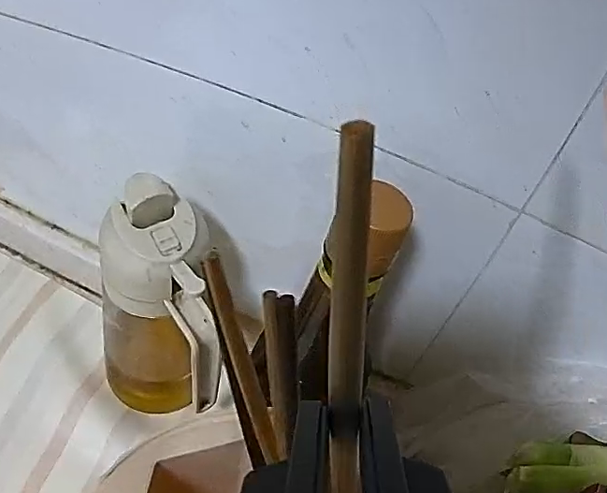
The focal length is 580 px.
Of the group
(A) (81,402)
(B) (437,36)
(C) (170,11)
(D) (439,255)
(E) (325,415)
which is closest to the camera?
(E) (325,415)

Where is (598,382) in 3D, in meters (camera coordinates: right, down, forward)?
(0.182, 0.084, 0.315)

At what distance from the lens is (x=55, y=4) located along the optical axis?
284mm

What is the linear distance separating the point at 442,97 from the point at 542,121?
0.150ft

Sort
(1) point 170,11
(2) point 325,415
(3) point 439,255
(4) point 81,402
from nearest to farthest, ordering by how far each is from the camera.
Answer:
(2) point 325,415, (1) point 170,11, (3) point 439,255, (4) point 81,402

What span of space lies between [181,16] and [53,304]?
0.898 feet

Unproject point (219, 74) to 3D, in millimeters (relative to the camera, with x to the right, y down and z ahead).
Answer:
(-43, -87, 280)

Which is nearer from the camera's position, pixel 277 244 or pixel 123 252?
pixel 123 252

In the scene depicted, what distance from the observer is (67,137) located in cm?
35.5

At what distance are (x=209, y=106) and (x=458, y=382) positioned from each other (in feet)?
0.748

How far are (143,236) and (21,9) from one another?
0.162 metres

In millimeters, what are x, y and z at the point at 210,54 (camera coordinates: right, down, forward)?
(-47, -96, 273)

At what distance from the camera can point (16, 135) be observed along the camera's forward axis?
1.230 ft

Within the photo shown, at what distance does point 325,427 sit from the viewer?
0.370ft

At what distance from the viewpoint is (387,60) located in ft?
0.792

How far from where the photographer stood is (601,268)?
0.270 m

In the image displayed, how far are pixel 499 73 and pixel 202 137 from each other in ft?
0.541

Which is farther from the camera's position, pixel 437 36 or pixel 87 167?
pixel 87 167

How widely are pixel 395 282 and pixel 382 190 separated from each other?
103 mm

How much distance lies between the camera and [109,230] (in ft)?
0.958

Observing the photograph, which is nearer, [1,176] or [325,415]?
[325,415]

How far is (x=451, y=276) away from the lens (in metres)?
0.315

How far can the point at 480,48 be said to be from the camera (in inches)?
8.71
